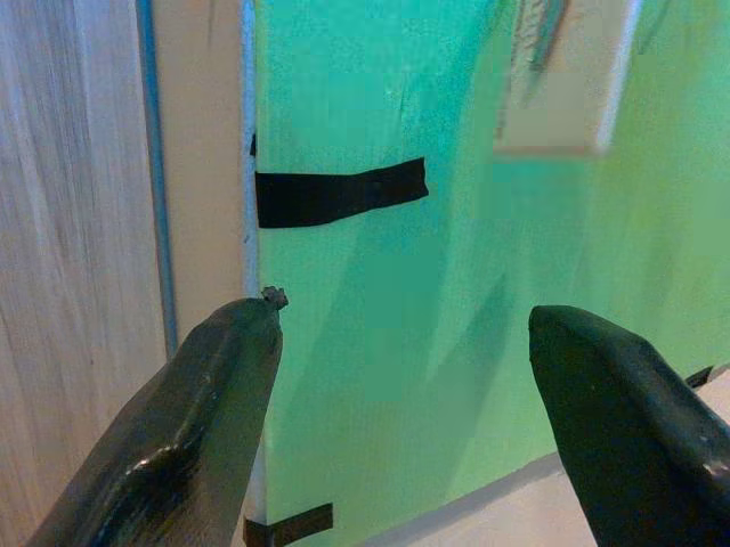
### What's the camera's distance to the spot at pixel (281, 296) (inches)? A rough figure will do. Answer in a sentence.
In camera coordinates, the spot at pixel (281, 296) has a depth of 6 inches.

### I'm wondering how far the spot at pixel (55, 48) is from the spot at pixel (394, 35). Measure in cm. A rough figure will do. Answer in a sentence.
The spot at pixel (394, 35) and the spot at pixel (55, 48) are 22 centimetres apart.

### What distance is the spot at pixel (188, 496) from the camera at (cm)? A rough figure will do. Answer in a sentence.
The camera is separated from the spot at pixel (188, 496) by 6 centimetres.

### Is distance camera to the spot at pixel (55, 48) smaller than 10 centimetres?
no

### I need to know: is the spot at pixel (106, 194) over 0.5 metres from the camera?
no

